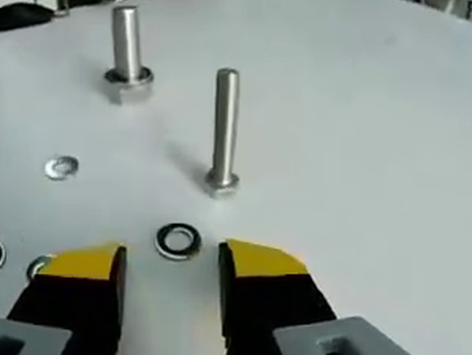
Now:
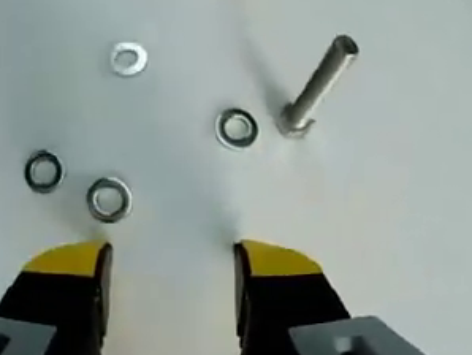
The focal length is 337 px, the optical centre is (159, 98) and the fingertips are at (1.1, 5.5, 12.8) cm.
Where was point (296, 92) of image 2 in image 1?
[211, 154]
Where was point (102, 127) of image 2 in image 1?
[40, 217]
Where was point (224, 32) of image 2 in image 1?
[144, 138]
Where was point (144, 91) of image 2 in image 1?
[79, 187]
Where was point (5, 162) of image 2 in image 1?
out of view
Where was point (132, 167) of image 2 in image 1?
[71, 243]
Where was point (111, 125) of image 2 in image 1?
[49, 215]
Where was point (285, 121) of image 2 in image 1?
[210, 183]
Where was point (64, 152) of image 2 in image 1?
[4, 239]
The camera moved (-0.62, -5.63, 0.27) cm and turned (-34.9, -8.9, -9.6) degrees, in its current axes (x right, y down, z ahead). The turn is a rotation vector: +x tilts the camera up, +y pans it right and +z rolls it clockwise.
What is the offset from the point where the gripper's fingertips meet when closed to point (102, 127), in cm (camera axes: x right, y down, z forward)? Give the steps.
In image 1: (40, 217)
Lens distortion: large, but it mostly cancels out here
With the camera's turn undone = (40, 217) rotated by (34.9, 8.9, 9.6) degrees = (98, -12)
Shift in y = -12 - 127 = -139 px
Pixels from centre = -12 - 98 = -110 px
Depth = (focal length * move down - pixels from centre * move ahead) / shift = (337 * (-5.63) - (-110) * 0.27) / (-139) = (-1897.31 - (-29.7)) / (-139) = -1867.61 / (-139) = 13.4 cm
Right of the camera = (x - centre x) * depth / focal length = (102 - 159) * 13.4 / 337 = -2.3 cm
Down from the camera = (y - centre y) * depth / focal length = (127 - 98) * 13.4 / 337 = 1.2 cm
Offset = (right, down, depth) - fingertips = (-2.3, 1.2, 13.4) - (1.1, 5.5, 12.8) = (-3.4, -4.3, 0.6) cm
Between the fingers? no
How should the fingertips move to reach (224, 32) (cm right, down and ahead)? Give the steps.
In image 1: (144, 138)
Lens distortion: small
With the camera's turn undone = (144, 138) rotated by (34.9, 8.9, 9.6) degrees = (211, -81)
Shift in y = -81 - 32 = -113 px
Pixels from centre = -81 - 98 = -179 px
Depth = (focal length * move down - pixels from centre * move ahead) / shift = (337 * (-5.63) - (-179) * 0.27) / (-113) = (-1897.31 - (-48.33)) / (-113) = -1848.98 / (-113) = 16.4 cm
Right of the camera = (x - centre x) * depth / focal length = (224 - 159) * 16.4 / 337 = 3.2 cm
Down from the camera = (y - centre y) * depth / focal length = (32 - 98) * 16.4 / 337 = -3.2 cm
Offset = (right, down, depth) - fingertips = (3.2, -3.2, 16.4) - (1.1, 5.5, 12.8) = (2.1, -8.7, 3.6) cm
Between the fingers? no
